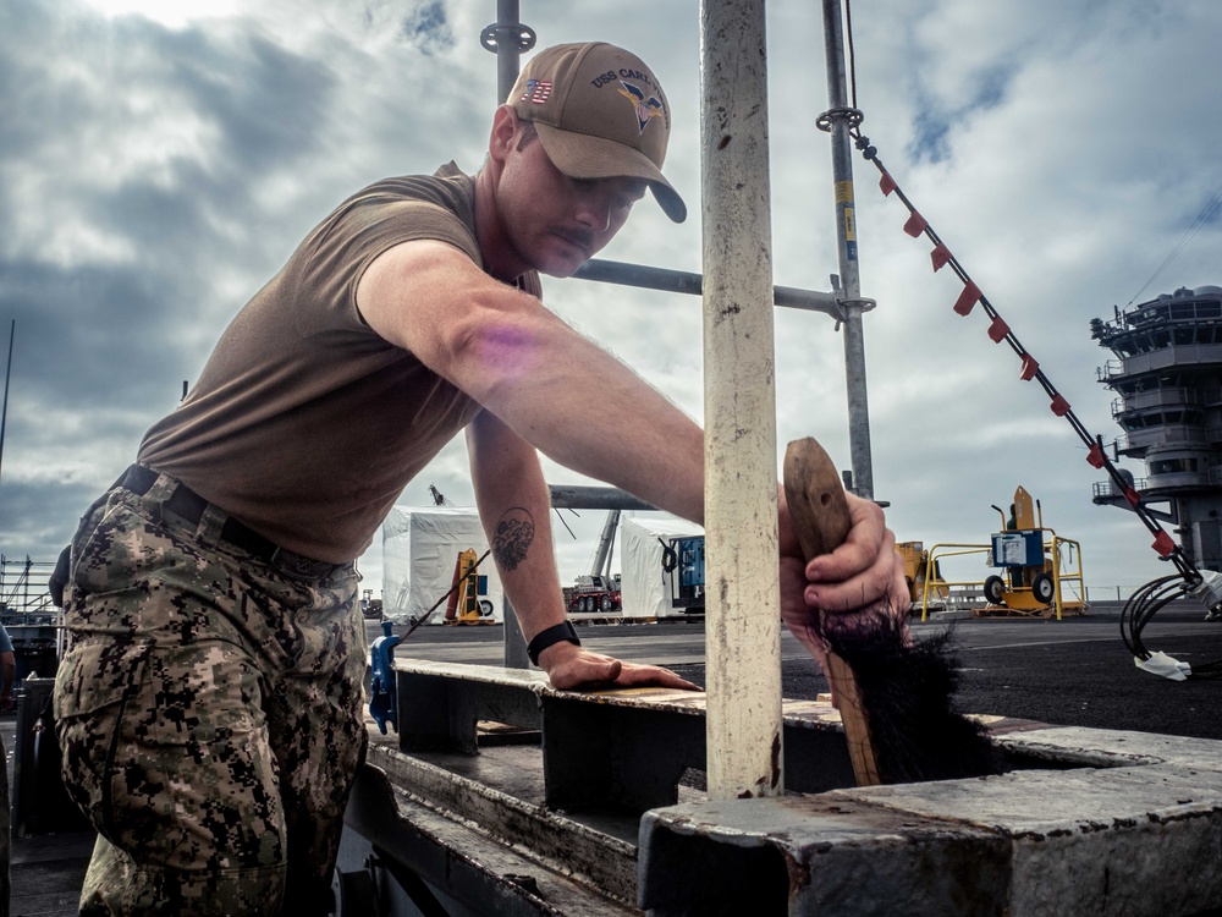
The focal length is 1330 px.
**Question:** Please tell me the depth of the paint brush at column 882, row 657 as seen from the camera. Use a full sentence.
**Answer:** In camera coordinates, the paint brush at column 882, row 657 has a depth of 1.25 m.

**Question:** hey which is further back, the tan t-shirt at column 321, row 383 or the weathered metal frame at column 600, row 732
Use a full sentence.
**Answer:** Out of the tan t-shirt at column 321, row 383 and the weathered metal frame at column 600, row 732, the one further from the camera is the weathered metal frame.

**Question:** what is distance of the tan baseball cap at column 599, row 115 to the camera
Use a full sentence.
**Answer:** The depth of the tan baseball cap at column 599, row 115 is 1.54 m.

